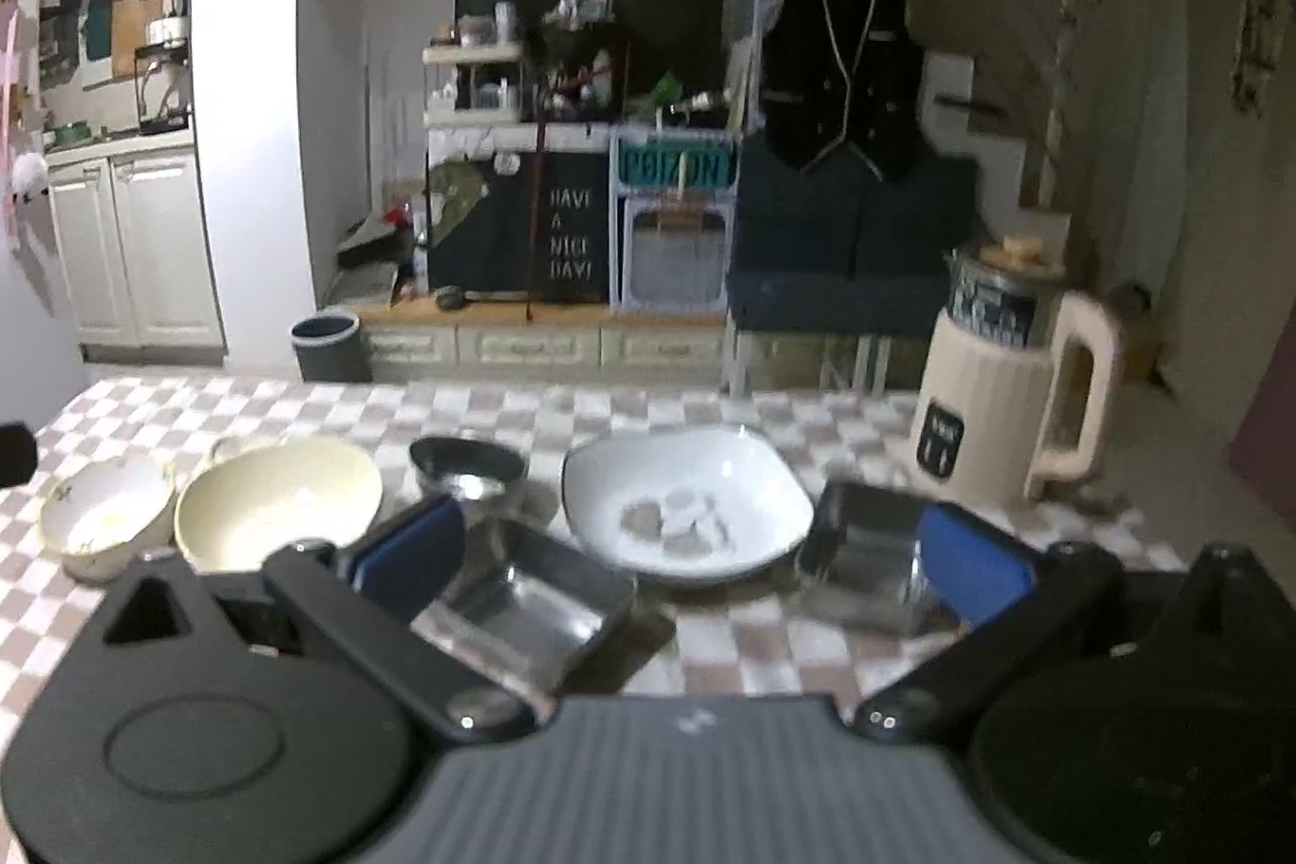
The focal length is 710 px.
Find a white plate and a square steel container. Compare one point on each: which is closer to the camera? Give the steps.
White plate: at (686, 500), depth: about 57.6 cm
Square steel container: at (862, 548), depth: about 51.9 cm
Comparison: 51.9 < 57.6
Answer: square steel container
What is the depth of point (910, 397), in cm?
75.4
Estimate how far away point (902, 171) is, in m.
2.066
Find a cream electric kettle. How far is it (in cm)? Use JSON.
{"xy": [1019, 401], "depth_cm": 52.6}
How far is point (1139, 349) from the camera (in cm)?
246.6
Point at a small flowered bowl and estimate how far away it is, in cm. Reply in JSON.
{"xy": [107, 519], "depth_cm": 44.1}
